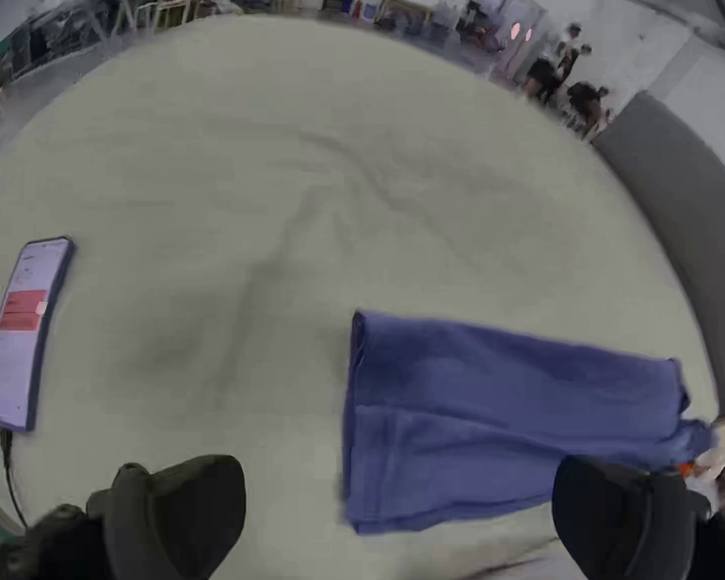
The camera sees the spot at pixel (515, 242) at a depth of 33 centimeters.
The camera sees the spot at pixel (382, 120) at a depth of 40 centimeters.
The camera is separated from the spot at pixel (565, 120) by 405 centimeters.
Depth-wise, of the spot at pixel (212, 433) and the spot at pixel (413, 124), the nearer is the spot at pixel (212, 433).
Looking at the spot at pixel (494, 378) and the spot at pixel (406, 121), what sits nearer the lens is the spot at pixel (494, 378).
